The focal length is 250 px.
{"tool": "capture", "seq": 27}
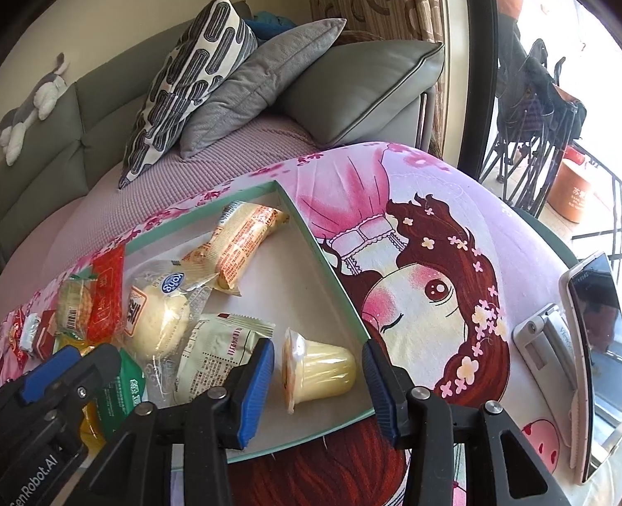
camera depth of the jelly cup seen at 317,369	11.3 cm
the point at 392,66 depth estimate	32.6 cm
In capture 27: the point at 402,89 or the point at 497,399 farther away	the point at 402,89
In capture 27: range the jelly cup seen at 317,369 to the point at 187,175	38.9 cm
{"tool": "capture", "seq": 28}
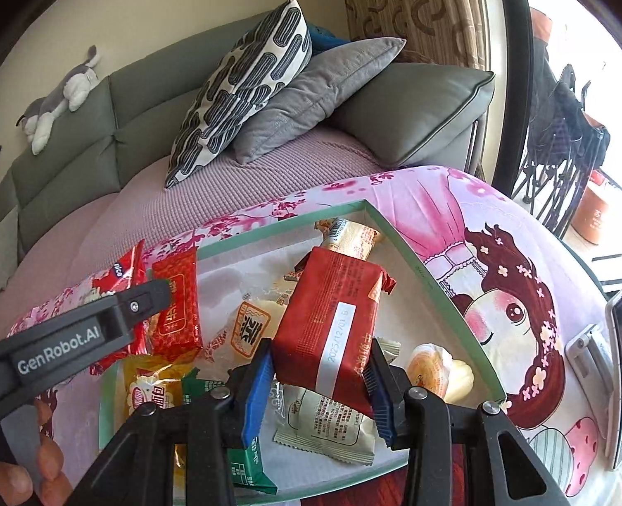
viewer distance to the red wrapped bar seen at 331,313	10.8 cm
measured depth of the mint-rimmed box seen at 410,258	20.4 cm
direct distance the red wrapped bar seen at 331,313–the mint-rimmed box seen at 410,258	12.4 cm
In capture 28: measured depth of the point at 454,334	15.5 cm
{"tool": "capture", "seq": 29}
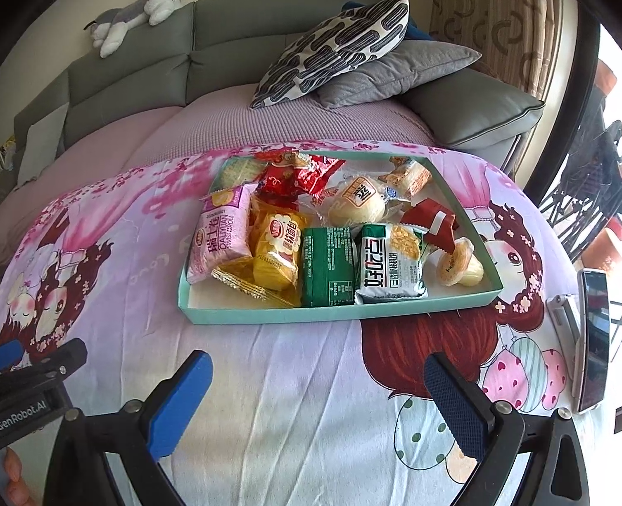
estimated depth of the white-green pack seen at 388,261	19.2 cm
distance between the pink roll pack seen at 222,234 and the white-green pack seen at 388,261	13.6 cm
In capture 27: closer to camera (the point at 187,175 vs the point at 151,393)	the point at 151,393
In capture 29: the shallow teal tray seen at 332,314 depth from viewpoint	19.1 cm
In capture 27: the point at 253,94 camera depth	40.0 cm
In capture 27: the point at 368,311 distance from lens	16.8 cm
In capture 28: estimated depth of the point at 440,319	17.0 cm
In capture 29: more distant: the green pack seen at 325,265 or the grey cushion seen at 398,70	the grey cushion
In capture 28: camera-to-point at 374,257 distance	23.0 cm
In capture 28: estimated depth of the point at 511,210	26.1 cm
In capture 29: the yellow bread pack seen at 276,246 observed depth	19.5 cm
